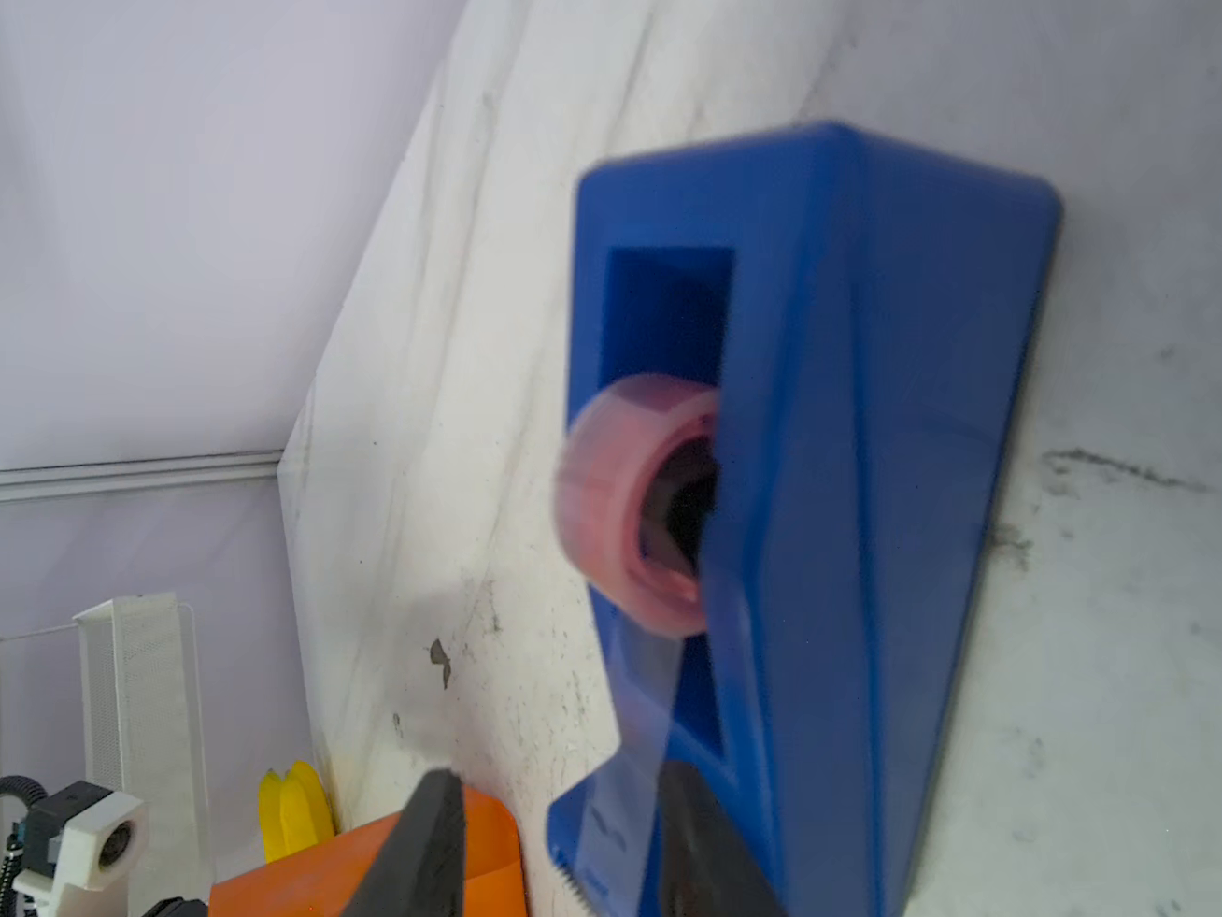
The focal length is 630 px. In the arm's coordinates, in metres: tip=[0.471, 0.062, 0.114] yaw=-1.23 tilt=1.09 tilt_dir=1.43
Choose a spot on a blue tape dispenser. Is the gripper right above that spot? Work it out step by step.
Blue tape dispenser: at (879, 477)
Going straight down, the gripper lands at: (719, 732)
Error right in the picture: about 0.023 m
Error up in the picture: about 0.045 m
Picture right, in the arm's axes = (cos(yaw), sin(yaw)) = (cos(-1.23), sin(-1.23)) = (0.334, -0.942)
Picture up, in the arm's axes = (-sin(yaw), cos(yaw)) = (0.942, 0.334)
Move = error right * picture right + error up * picture up = 0.023 * (0.334, -0.942) + 0.045 * (0.942, 0.334) = (0.050, -0.007) m
Goal = tip + move = (0.471, 0.062) + (0.050, -0.007) = (0.521, 0.055) m
Distance to move = sqrt(0.050^2 + (-0.007)^2) = 0.050 m
Lined up (within 0.02 m)? 0.050 >= 0.02, so no
